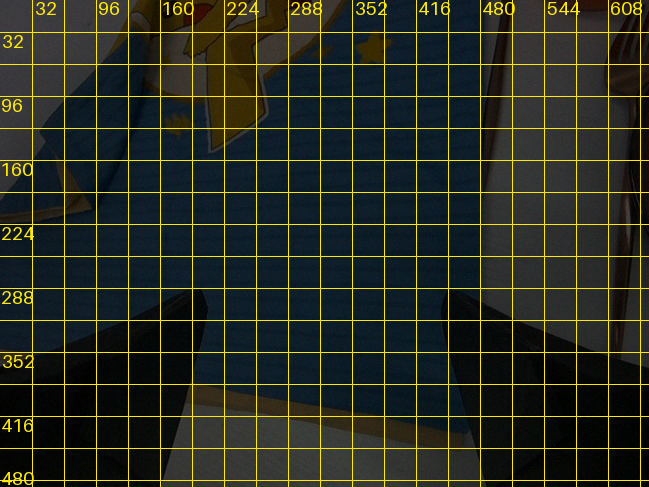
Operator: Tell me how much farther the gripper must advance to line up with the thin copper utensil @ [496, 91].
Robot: ~165 mm
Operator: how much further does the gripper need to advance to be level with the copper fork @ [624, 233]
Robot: ~72 mm
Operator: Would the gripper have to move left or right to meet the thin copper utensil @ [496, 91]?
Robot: right
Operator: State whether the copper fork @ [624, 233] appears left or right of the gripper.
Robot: right
